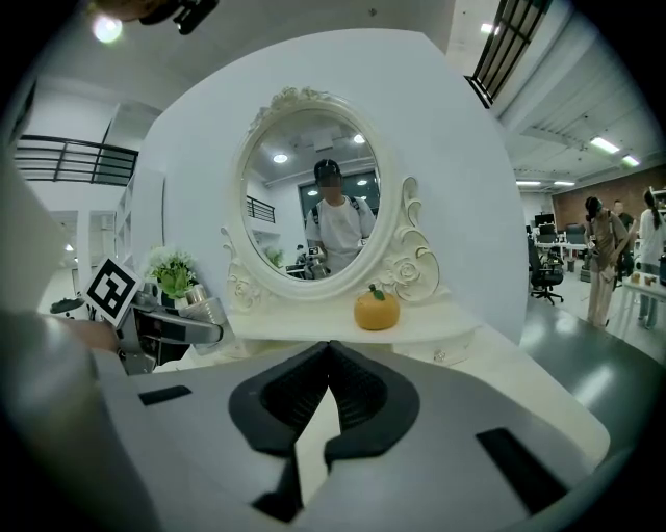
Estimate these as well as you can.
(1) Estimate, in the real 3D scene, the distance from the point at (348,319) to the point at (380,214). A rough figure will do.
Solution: 11 inches
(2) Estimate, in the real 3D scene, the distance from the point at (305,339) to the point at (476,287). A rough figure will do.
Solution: 18 inches
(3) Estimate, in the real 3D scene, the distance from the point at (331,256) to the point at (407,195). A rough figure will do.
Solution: 10 inches
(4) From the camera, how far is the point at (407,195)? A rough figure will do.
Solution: 13 inches
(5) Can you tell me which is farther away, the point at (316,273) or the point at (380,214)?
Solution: the point at (316,273)
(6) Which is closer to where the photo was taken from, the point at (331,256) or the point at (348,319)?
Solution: the point at (348,319)
